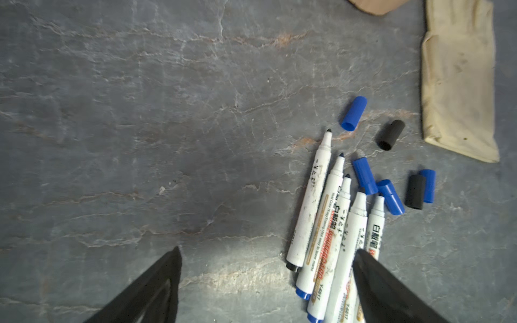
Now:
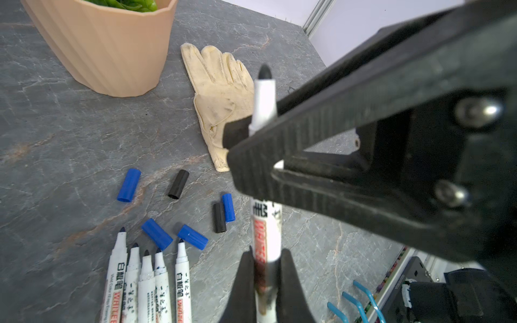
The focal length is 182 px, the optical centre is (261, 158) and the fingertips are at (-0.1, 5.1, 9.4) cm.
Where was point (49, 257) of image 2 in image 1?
[289, 148]
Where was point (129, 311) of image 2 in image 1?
[338, 232]
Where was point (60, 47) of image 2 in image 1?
out of view
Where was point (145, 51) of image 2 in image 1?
out of view
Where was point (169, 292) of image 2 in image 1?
[364, 237]
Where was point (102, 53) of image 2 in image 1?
out of view
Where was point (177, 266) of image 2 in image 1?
[374, 218]
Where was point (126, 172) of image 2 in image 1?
[350, 98]
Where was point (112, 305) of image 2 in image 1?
[329, 220]
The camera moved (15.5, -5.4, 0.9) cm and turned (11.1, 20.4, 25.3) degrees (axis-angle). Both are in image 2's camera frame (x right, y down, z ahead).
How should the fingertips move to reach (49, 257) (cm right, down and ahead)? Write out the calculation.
Match in image 1: (289, 148)
Lens distortion: small
With the camera's turn undone = (289, 148) rotated by (-11.1, -20.4, -25.3) degrees = (226, 186)
Shift in x = 226 - 49 = 177 px
Pixels from centre = 226 - 261 = -35 px
Depth = (focal length * move right - pixels from centre * move ahead) / shift = (182 * 15.5 - (-35) * 0.9) / 177 = (2821 - (-31.5)) / 177 = 2852.5 / 177 = 16.1 cm
Right of the camera: about -18.8 cm
Down from the camera: about 8.2 cm
Offset = (right, down, depth) - fingertips = (-18.8, 8.2, 16.1) - (-0.1, 5.1, 9.4) = (-18.7, 3.1, 6.7) cm
Would closing now pinch that exact spot? no
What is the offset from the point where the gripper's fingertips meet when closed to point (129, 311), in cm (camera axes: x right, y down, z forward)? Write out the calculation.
Match in image 1: (338, 232)
Lens distortion: small
With the camera's turn undone = (338, 232) rotated by (-11.1, -20.4, -25.3) degrees = (304, 238)
Shift in x = 304 - 129 = 175 px
Pixels from centre = 304 - 261 = 43 px
Depth = (focal length * move right - pixels from centre * move ahead) / shift = (182 * 15.5 - 43 * 0.9) / 175 = (2821 - 38.7) / 175 = 2782.3 / 175 = 15.9 cm
Right of the camera: about -11.7 cm
Down from the camera: about 12.5 cm
Offset = (right, down, depth) - fingertips = (-11.7, 12.5, 15.9) - (-0.1, 5.1, 9.4) = (-11.6, 7.4, 6.5) cm
Would closing now pinch that exact spot? no
